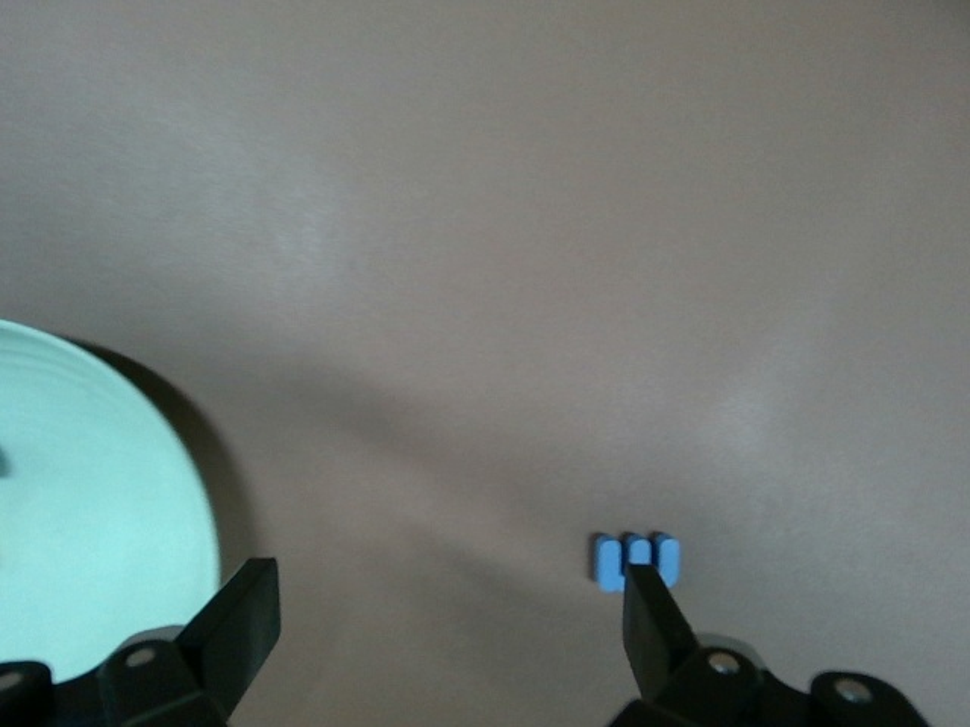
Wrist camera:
How far laterally do the gripper fingers have to travel to be aligned with the green plate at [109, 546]?

15 centimeters left

Please estimate how far the green plate lies ahead of the gripper tips along its pointing axis.

8 centimeters

